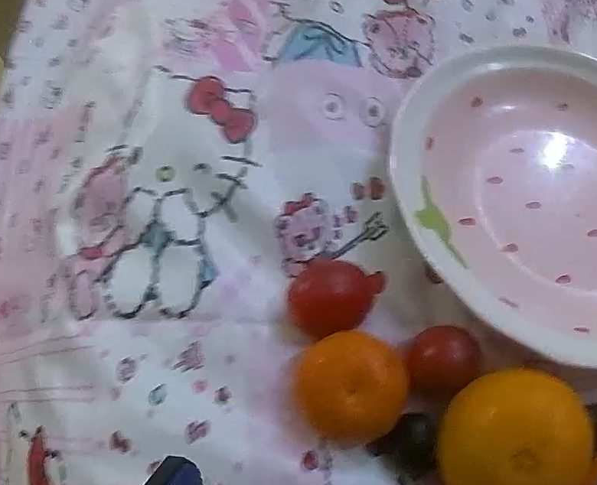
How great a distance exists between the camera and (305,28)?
271mm

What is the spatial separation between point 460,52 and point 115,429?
0.276 metres

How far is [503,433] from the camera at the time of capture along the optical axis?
0.466 ft

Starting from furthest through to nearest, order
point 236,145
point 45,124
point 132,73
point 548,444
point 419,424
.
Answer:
point 45,124
point 132,73
point 236,145
point 419,424
point 548,444

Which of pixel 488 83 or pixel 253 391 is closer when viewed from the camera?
pixel 253 391

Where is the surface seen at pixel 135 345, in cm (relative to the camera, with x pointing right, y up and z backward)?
(-7.3, -4.2, -19.5)

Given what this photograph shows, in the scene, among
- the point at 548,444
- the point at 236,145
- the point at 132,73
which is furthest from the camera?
the point at 132,73

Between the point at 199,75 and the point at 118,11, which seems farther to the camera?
the point at 118,11

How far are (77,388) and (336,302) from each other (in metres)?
0.123

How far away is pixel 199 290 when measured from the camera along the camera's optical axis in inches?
8.02

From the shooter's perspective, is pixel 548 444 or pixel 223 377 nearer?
pixel 548 444

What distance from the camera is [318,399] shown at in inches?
6.62

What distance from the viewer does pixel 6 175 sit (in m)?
0.276

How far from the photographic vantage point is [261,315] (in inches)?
8.00

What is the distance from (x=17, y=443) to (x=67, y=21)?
28.5 cm

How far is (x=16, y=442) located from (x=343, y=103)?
10.04 inches

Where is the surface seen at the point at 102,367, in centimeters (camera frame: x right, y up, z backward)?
(-8.8, -5.0, -18.9)

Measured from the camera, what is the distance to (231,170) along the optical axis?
0.225 m

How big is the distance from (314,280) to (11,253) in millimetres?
208

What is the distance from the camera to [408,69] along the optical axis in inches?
10.32

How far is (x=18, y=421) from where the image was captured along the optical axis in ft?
0.703

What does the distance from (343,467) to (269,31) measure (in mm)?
245

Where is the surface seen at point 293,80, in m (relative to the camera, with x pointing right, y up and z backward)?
(-0.006, 0.089, -0.251)
